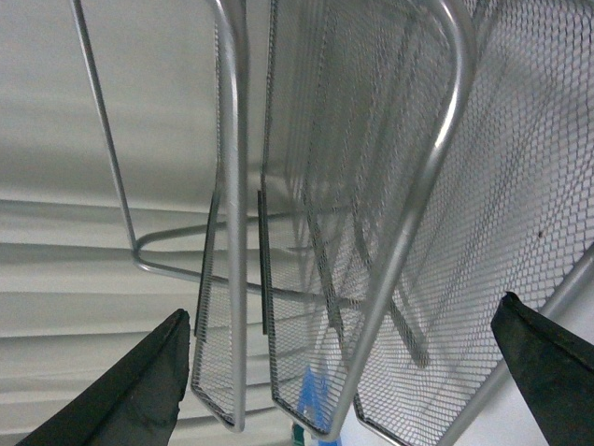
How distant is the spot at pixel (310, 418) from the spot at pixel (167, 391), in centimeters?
17.9 cm

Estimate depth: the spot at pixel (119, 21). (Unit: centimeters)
34.6 cm

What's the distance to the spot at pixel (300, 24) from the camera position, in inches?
14.5 in

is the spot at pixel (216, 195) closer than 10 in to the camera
No

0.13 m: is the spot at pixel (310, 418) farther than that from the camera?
Yes

